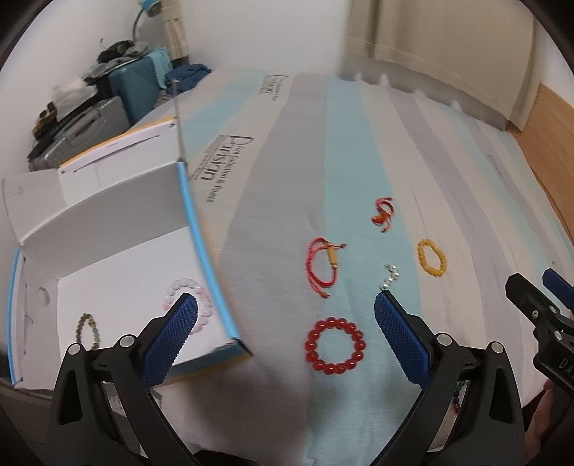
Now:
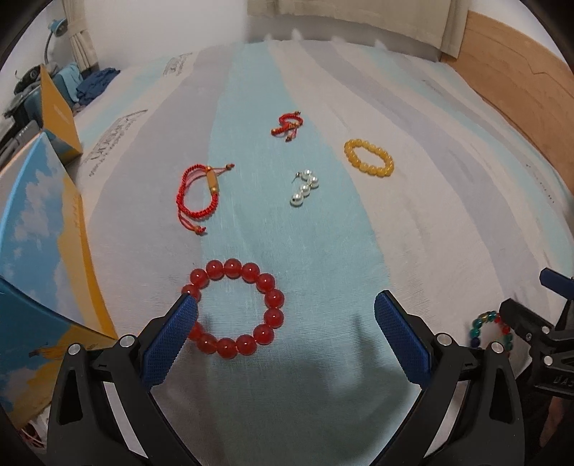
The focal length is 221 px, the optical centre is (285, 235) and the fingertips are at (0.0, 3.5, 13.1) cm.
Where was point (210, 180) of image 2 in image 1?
[331, 256]
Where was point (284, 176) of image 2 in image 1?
[377, 264]
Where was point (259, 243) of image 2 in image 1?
[358, 310]
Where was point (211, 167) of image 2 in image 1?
[331, 244]
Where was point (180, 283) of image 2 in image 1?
[308, 327]
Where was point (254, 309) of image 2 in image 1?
[348, 349]
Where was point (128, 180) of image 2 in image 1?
[257, 227]
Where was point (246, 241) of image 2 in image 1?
[351, 307]
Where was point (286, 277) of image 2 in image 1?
[369, 334]
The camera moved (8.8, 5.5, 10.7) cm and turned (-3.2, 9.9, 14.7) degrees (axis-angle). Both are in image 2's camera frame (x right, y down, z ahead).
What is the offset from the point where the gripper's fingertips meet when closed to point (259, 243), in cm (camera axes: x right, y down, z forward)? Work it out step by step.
Same point in image 1: (358, 310)
Lens distortion: too large to triangulate
Depth ≈ 17.2 cm
Right of the camera = (x - centre x) * depth / focal length = (259 - 285) * 17.2 / 221 = -2.0 cm
Down from the camera = (y - centre y) * depth / focal length = (243 - 235) * 17.2 / 221 = 0.6 cm
From the fingertips = (right, down, depth) - fingertips = (-2.0, 0.6, 17.2) - (0.0, 3.5, 13.1) = (-2.0, -2.9, 4.1) cm
Between the fingers? no
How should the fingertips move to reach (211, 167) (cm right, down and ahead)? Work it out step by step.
Same point in image 1: (331, 244)
Lens distortion: too large to triangulate
Depth ≈ 21.3 cm
Right of the camera ≈ -7.7 cm
Down from the camera ≈ -7.0 cm
From the fingertips = (right, down, depth) - fingertips = (-7.7, -7.0, 21.3) - (0.0, 3.5, 13.1) = (-7.7, -10.5, 8.2) cm
Between the fingers? no
